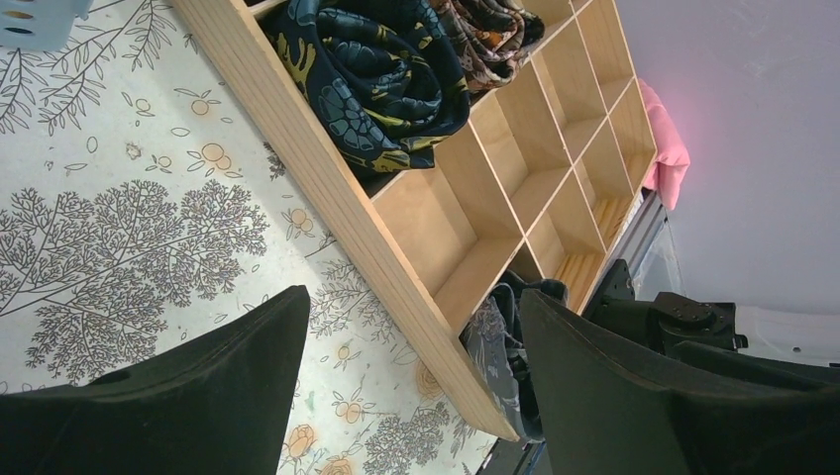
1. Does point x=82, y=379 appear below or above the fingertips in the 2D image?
Below.
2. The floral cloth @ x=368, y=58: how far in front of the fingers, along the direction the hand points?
5.5 inches.
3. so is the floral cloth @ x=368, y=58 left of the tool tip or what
Yes.
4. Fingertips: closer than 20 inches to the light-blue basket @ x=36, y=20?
Yes.
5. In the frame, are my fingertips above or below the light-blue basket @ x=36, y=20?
Below.
